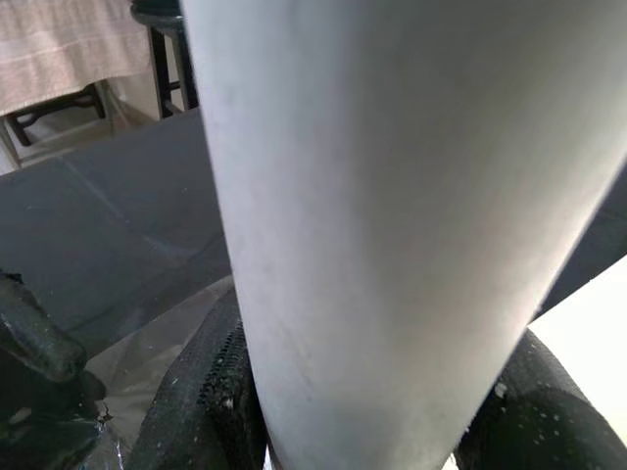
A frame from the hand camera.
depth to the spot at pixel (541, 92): 38 millimeters.
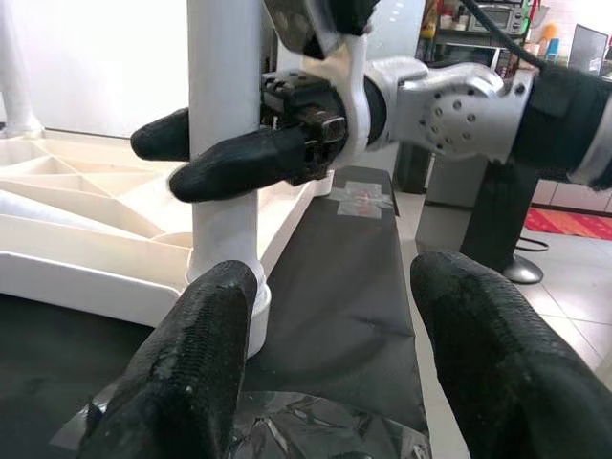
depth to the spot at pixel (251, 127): 203 millimeters.
